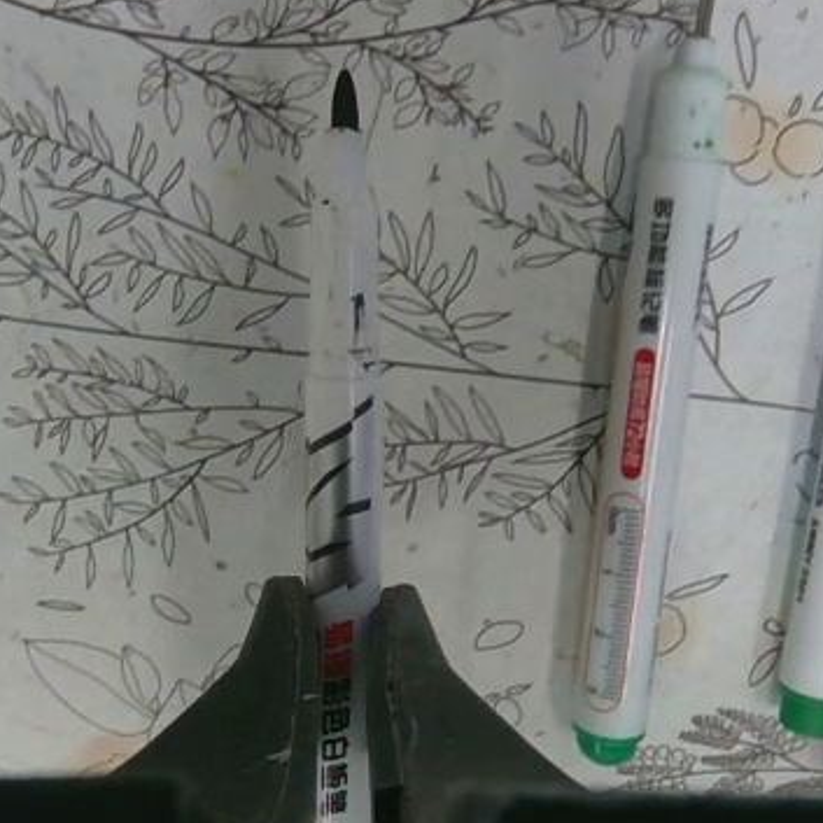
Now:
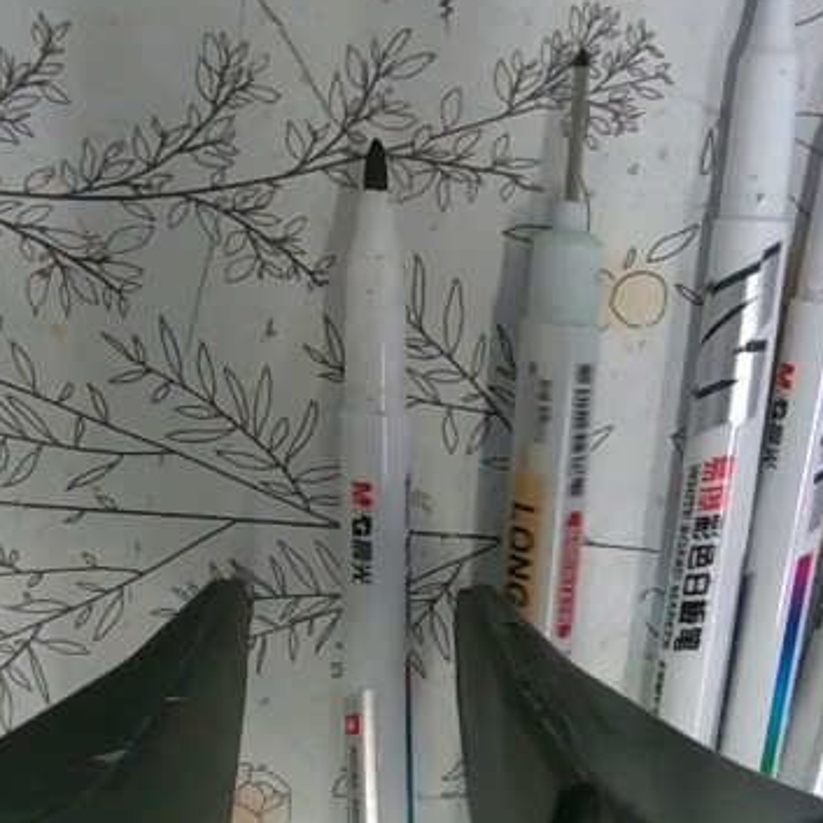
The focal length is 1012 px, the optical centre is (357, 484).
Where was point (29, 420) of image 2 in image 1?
[204, 261]
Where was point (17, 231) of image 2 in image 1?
[202, 78]
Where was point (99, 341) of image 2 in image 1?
[272, 184]
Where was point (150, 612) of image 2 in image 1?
[307, 452]
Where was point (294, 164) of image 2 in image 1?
[465, 11]
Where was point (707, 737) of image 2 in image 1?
out of view
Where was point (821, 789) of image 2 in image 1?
out of view
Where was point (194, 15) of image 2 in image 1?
out of view
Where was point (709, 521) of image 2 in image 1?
out of view
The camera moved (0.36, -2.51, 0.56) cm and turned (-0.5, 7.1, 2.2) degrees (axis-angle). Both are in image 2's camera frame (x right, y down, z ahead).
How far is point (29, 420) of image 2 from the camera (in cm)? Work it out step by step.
In image 1: (204, 261)
Lens distortion: small
Without the rotation = (204, 261) rotated by (0.5, -7.1, -2.2) degrees = (63, 254)
Disparity in y = 254 - 420 = -166 px
Pixels from centre = 254 - 484 = -230 px
Depth = (focal length · move down - pixels from centre · move ahead) / disparity = (1012 · (-2.51) - (-230) · 0.56) / (-166) = (-2540.12 - (-128.8)) / (-166) = -2411.32 / (-166) = 14.5 cm
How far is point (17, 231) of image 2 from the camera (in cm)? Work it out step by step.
In image 1: (202, 78)
Lens distortion: small
Without the rotation = (202, 78) rotated by (0.5, -7.1, -2.2) degrees = (53, 65)
Disparity in y = 65 - 231 = -166 px
Pixels from centre = 65 - 484 = -419 px
Depth = (focal length · move down - pixels from centre · move ahead) / disparity = (1012 · (-2.51) - (-419) · 0.56) / (-166) = (-2540.12 - (-234.64)) / (-166) = -2305.48 / (-166) = 13.9 cm
